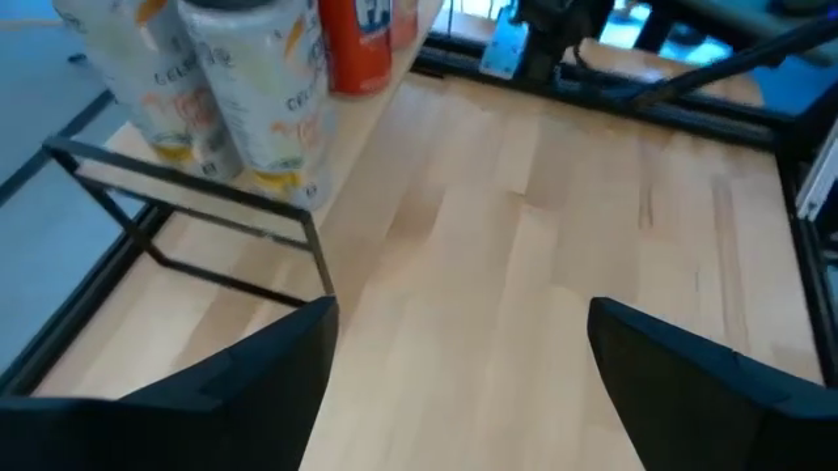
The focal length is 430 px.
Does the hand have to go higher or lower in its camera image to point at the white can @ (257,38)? Up
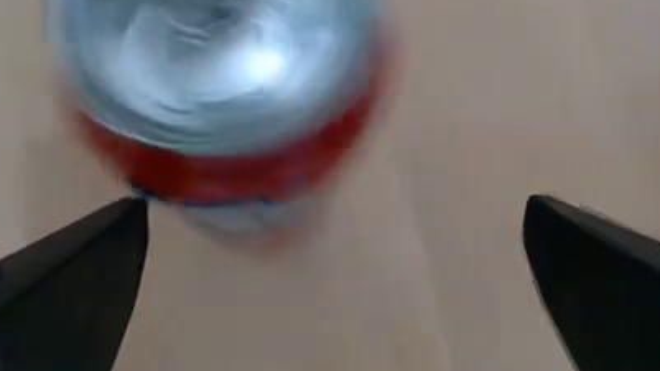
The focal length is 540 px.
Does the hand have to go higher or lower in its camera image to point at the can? Up
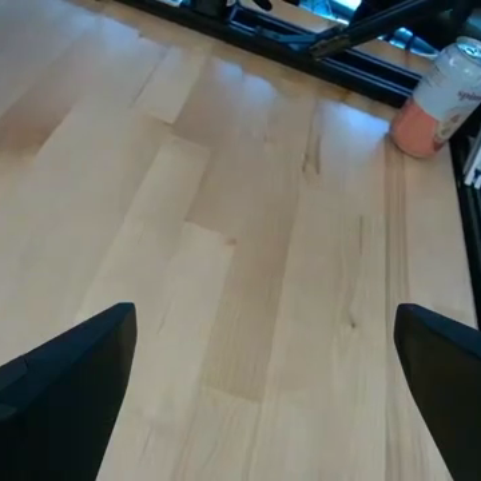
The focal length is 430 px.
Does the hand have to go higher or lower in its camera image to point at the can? Up
